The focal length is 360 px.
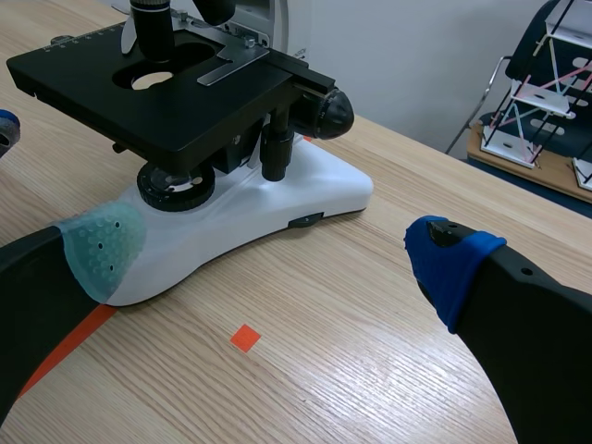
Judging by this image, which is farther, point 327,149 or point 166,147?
point 327,149

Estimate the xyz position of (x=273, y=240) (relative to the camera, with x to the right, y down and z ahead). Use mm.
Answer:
(-30, 22, 383)

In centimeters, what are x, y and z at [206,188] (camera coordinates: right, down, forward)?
(-8.0, -2.7, 30.5)

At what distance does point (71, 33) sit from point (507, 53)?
3.921 ft

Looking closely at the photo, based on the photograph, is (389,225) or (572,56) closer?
(389,225)

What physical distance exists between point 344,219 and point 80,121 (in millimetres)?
279

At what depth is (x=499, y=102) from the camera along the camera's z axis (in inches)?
49.14

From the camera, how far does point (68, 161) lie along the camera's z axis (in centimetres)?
42.2

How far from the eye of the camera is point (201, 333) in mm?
309

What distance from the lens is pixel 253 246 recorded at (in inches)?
14.74

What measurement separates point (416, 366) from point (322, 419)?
0.10 metres

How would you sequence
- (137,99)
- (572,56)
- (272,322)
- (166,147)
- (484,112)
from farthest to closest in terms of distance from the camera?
(484,112)
(572,56)
(272,322)
(137,99)
(166,147)

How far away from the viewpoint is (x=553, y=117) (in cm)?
108.8

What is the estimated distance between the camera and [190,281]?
33.9cm

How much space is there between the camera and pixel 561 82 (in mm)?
1005

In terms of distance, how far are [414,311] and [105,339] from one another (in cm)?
27.6

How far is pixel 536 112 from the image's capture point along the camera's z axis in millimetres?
1102

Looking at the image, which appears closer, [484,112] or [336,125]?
[336,125]

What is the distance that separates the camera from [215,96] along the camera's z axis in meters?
0.21

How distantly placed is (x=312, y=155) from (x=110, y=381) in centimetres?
27.6

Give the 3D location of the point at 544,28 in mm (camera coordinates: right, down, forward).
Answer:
(636, -504, 936)

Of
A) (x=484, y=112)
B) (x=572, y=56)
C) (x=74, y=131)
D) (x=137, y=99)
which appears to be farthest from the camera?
(x=484, y=112)

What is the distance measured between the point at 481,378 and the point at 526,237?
0.671 ft
